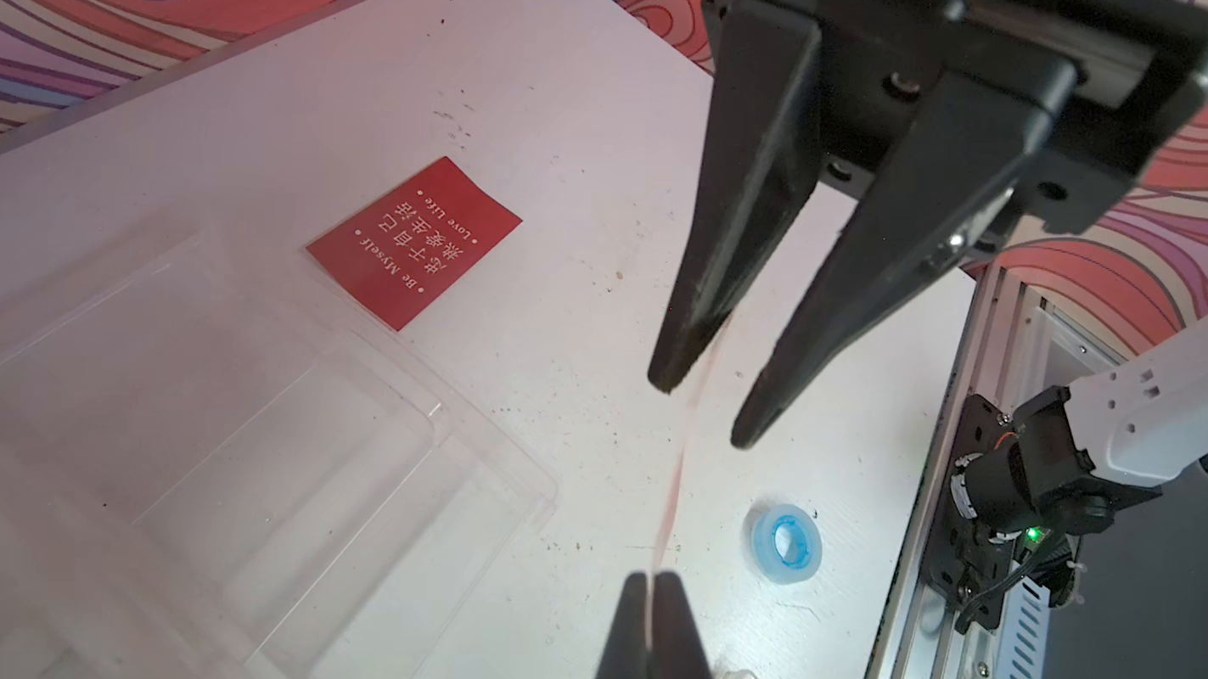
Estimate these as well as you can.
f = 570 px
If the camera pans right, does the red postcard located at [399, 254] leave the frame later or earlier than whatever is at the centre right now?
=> earlier
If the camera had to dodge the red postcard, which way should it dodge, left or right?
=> right
